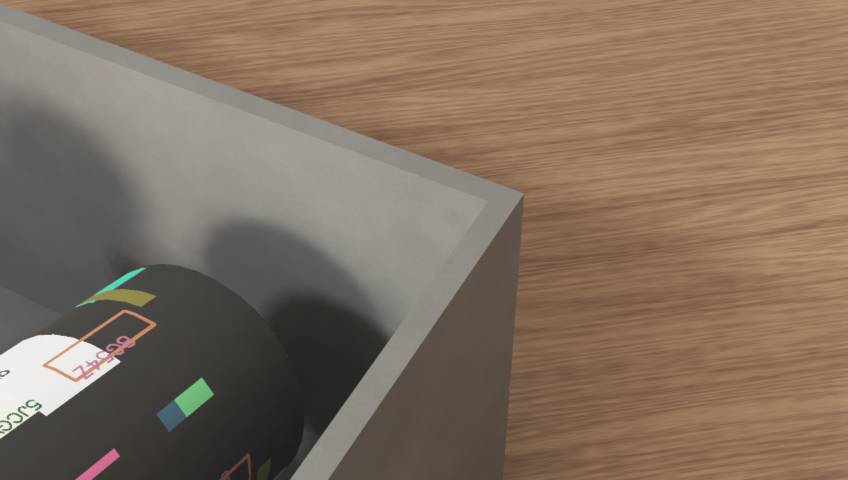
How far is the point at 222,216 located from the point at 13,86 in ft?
0.290

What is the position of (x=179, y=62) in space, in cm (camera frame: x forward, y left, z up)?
(63.5, 13.5, 9.8)

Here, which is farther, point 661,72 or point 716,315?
point 661,72

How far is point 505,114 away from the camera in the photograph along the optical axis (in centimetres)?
60.2

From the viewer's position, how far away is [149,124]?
375mm

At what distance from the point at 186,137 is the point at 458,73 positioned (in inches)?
11.00

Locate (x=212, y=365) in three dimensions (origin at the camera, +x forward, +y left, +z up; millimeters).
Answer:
(320, 59, -35)

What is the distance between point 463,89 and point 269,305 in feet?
0.788

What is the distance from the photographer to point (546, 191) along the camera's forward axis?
0.562m

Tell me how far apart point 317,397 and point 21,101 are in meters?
0.154

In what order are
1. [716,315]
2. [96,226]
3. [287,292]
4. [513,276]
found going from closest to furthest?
[513,276], [287,292], [96,226], [716,315]

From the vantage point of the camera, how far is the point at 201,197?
389 millimetres

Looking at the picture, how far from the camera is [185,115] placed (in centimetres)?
36.2

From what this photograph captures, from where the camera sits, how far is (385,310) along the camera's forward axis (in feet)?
1.244

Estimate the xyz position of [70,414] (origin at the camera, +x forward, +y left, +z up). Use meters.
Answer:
(0.287, 0.088, -0.044)

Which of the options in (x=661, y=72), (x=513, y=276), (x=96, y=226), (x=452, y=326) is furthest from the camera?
(x=661, y=72)

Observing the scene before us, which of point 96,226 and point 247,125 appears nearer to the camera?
point 247,125

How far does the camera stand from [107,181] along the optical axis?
1.352 ft

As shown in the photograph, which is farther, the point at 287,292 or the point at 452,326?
the point at 287,292

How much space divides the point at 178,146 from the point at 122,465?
123 mm

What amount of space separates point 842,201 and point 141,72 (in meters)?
0.353

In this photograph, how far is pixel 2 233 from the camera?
0.483m

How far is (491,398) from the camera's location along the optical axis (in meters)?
0.369
